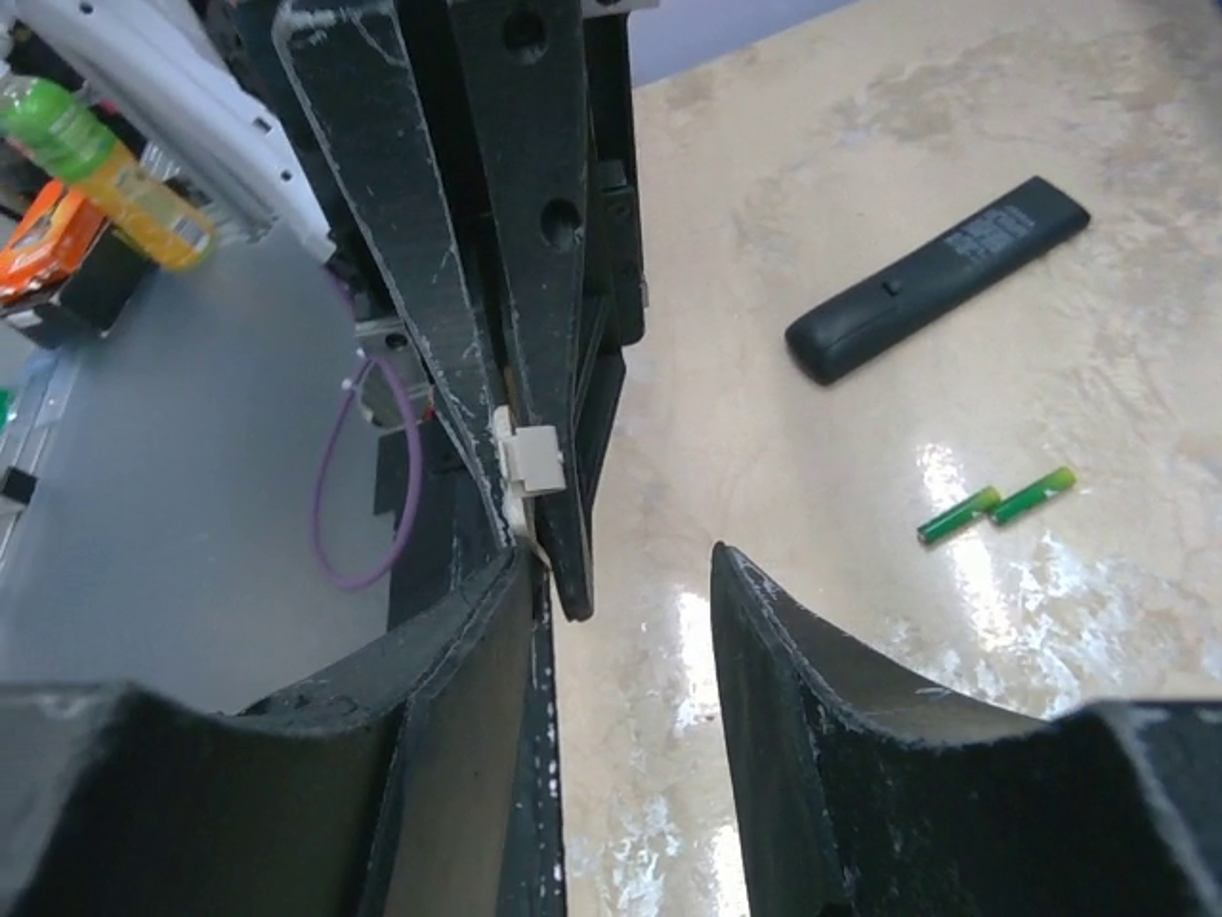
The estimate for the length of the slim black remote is 18 cm.
